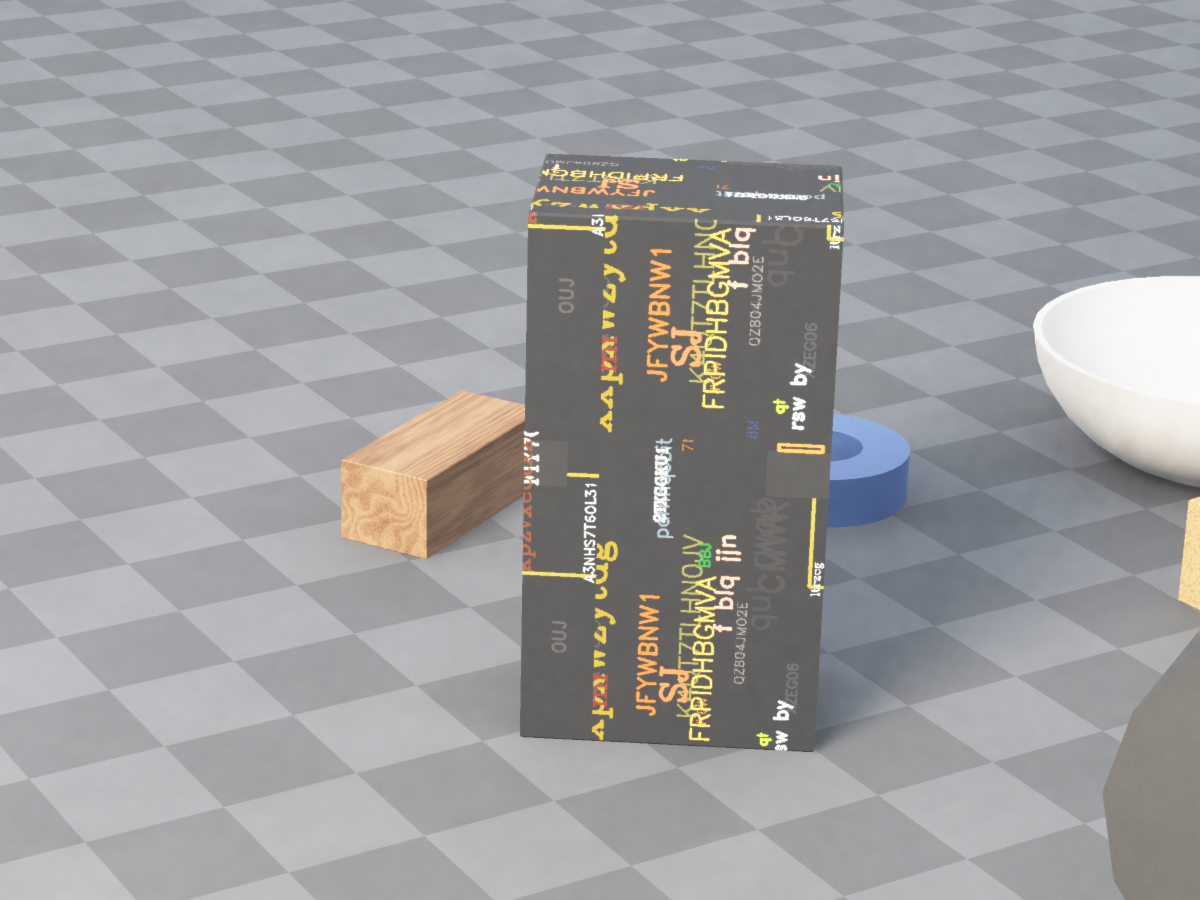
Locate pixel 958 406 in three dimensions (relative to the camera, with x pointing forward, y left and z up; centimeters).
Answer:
(122.5, -14.6, 1.8)

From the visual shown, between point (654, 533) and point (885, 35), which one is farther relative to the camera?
point (885, 35)

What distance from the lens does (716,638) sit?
0.930 meters

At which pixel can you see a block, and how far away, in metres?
[435, 475], 1.065 metres

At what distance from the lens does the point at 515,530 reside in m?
1.098

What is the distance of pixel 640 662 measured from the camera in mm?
935

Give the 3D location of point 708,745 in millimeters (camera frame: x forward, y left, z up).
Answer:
(944, -34, -92)

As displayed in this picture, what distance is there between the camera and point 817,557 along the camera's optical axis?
91.8cm

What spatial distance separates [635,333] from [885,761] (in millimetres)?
159

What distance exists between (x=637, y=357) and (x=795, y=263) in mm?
55

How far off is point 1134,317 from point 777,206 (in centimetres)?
37.0

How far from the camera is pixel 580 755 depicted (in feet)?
3.077

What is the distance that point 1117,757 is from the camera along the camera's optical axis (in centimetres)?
67.4

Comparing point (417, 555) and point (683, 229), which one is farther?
point (417, 555)

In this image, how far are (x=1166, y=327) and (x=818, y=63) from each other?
1.758 ft

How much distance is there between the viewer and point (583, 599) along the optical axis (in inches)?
36.53

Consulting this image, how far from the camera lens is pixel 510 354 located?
1.269m
